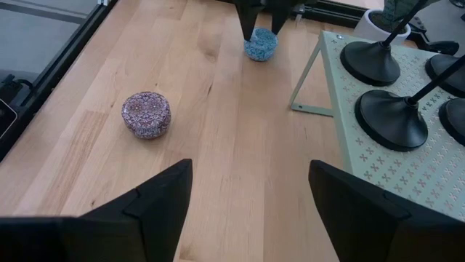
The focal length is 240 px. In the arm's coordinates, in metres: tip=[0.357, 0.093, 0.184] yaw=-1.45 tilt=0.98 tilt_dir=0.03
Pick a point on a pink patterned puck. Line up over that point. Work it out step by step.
Pink patterned puck: at (146, 112)
Where the gripper would land: (219, 243)
Error right in the picture ≈ -0.101 m
Error up in the picture ≈ 0.144 m
Picture right, in the arm's axes = (cos(yaw), sin(yaw)) = (cos(-1.45), sin(-1.45)) = (0.121, -0.993)
Picture up, in the arm's axes = (-sin(yaw), cos(yaw)) = (0.993, 0.121)
Move = error right × picture right + error up × picture up = -0.101 × (0.121, -0.993) + 0.144 × (0.993, 0.121) = (0.131, 0.118) m
New position = tip + move = (0.357, 0.093) + (0.131, 0.118) = (0.488, 0.211) m
Distance to move = √(0.131² + 0.118²) = 0.176 m
Lined up before the move (within 0.02 m)? 0.176 ≥ 0.02, so no
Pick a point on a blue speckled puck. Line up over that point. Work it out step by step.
Blue speckled puck: at (260, 46)
Where the gripper would land: (219, 243)
Error right in the picture ≈ 0.063 m
Error up in the picture ≈ 0.321 m
Picture right, in the arm's axes = (cos(yaw), sin(yaw)) = (cos(-1.45), sin(-1.45)) = (0.121, -0.993)
Picture up, in the arm's axes = (-sin(yaw), cos(yaw)) = (0.993, 0.121)
Move = error right × picture right + error up × picture up = 0.063 × (0.121, -0.993) + 0.321 × (0.993, 0.121) = (0.326, -0.024) m
New position = tip + move = (0.357, 0.093) + (0.326, -0.024) = (0.683, 0.069) m
Distance to move = √(0.326² + (-0.024)²) = 0.327 m
Lined up before the move (within 0.02 m)? 0.327 ≥ 0.02, so no
